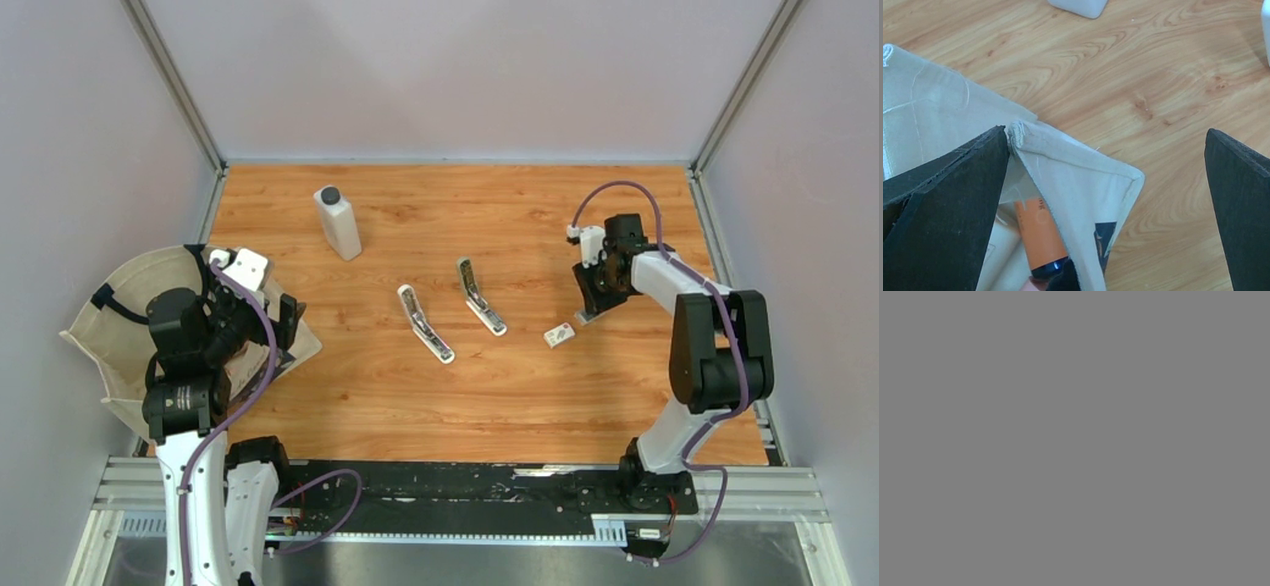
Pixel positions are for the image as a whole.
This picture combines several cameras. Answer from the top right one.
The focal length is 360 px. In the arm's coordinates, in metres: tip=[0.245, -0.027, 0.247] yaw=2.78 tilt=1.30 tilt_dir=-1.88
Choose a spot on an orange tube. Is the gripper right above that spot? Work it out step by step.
Orange tube: at (1035, 228)
Spot straight below the gripper: (1145, 203)
Error right in the picture ~ -0.096 m
Error up in the picture ~ -0.028 m
Picture right, in the arm's axes = (cos(yaw), sin(yaw)) = (cos(2.78), sin(2.78)) = (-0.935, 0.354)
Picture up, in the arm's axes = (-sin(yaw), cos(yaw)) = (-0.354, -0.935)
Move = error right * picture right + error up * picture up = -0.096 * (-0.935, 0.354) + (-0.028) * (-0.354, -0.935) = (0.100, -0.008) m
New position = tip + move = (0.245, -0.027) + (0.100, -0.008) = (0.345, -0.035) m
Length of the move = sqrt(0.100**2 + (-0.008)**2) = 0.100 m
Lined up (within 0.02 m)? 0.100 >= 0.02, so no
